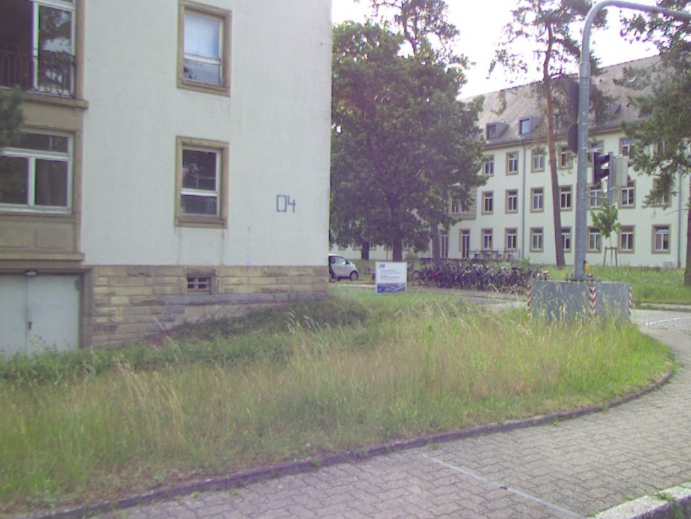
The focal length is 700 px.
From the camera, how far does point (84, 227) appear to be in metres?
16.8

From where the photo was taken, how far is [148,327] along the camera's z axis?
1771cm

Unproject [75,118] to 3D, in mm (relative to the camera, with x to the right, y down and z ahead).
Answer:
(-6364, -3201, 16555)

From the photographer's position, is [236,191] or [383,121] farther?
[383,121]

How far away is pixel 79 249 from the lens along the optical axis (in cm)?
1666

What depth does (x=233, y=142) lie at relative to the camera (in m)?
19.1

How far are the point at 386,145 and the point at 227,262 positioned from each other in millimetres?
16173

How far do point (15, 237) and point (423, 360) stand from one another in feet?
39.7

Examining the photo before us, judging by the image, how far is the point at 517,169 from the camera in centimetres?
6536

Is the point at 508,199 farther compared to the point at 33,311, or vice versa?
the point at 508,199

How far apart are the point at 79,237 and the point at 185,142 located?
12.0 ft

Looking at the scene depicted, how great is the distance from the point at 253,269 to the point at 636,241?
44.6 metres

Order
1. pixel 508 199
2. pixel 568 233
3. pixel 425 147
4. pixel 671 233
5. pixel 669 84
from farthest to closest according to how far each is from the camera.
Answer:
pixel 508 199, pixel 568 233, pixel 671 233, pixel 425 147, pixel 669 84

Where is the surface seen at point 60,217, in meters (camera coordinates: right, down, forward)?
(-6.63, -0.94, 16.35)

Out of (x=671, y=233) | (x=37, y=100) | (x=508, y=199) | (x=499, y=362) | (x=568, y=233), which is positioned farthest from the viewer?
(x=508, y=199)

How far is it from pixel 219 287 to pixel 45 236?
4594 mm

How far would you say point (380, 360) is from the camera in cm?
797

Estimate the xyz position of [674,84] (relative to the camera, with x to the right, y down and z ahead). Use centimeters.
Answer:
(1212, -621, 2586)

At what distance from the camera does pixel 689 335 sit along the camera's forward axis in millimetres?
13767

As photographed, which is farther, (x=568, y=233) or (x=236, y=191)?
(x=568, y=233)

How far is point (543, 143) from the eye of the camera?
170ft

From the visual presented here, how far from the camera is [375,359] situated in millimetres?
7304

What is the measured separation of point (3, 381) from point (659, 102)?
29123 millimetres
